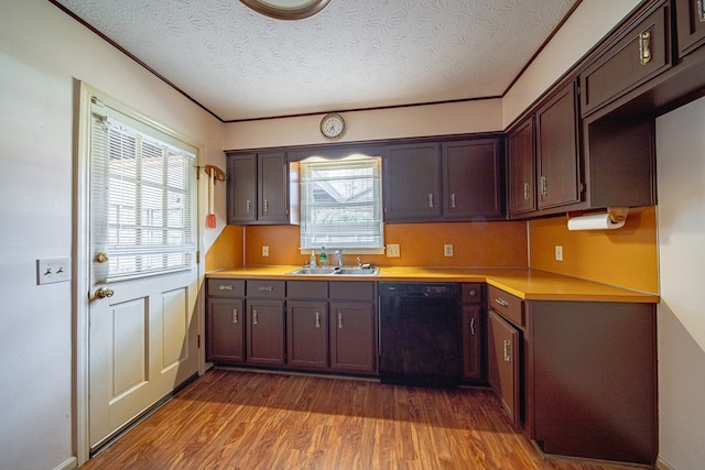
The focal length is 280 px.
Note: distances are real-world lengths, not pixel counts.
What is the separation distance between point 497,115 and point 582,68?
0.95 meters

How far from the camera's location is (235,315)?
8.11 ft

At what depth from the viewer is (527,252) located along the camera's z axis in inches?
104

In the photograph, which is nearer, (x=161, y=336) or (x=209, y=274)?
(x=161, y=336)

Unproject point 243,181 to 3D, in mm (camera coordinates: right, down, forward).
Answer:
(-1116, -555, 2832)

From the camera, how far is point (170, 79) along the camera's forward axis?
211cm

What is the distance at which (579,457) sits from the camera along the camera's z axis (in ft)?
4.83

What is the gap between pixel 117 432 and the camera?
170 centimetres

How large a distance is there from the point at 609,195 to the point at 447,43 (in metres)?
1.30

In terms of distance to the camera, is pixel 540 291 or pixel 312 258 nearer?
pixel 540 291

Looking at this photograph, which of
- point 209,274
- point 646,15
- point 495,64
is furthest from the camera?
point 209,274

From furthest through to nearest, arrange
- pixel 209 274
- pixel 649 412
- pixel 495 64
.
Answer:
1. pixel 209 274
2. pixel 495 64
3. pixel 649 412

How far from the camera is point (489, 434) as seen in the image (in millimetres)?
1694

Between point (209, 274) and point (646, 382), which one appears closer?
point (646, 382)

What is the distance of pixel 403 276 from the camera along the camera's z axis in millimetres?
2232

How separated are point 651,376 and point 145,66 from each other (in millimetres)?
3569

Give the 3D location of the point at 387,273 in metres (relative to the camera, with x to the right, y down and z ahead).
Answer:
(0.30, 0.34, 2.42)

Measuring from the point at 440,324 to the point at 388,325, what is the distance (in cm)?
41

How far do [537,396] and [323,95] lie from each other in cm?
261

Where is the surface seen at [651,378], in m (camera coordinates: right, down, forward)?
(1.52, 0.73, 1.40)

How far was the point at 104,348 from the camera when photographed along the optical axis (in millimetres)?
1642

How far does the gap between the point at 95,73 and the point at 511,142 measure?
297 centimetres

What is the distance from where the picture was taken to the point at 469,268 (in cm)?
268
